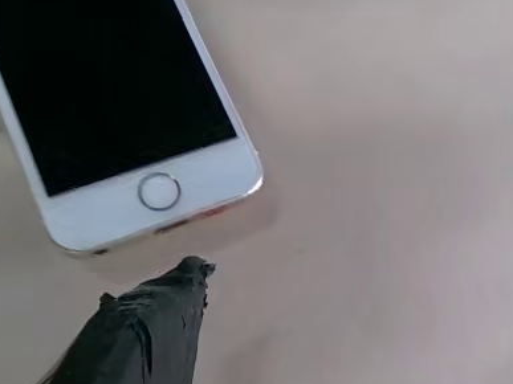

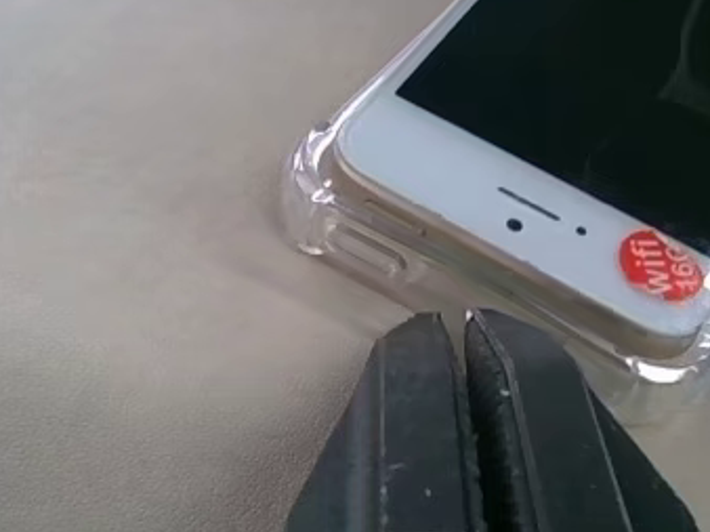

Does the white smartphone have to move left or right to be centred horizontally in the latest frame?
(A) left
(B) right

(A)

